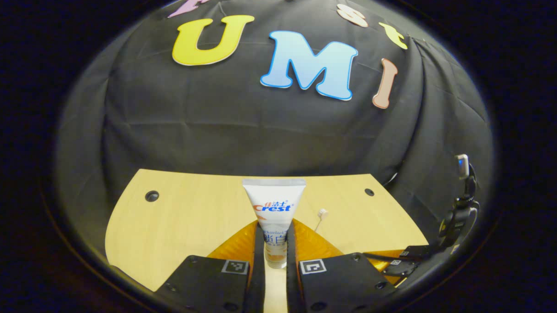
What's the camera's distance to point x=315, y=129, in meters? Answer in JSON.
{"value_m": 0.613}
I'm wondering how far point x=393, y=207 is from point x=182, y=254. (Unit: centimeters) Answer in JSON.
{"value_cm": 75.8}
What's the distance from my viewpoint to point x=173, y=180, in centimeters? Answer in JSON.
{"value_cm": 45.8}
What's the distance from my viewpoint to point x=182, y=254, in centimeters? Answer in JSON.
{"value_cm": 22.8}
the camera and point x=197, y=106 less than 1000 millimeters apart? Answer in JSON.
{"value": true}
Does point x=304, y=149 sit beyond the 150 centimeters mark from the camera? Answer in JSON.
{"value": false}
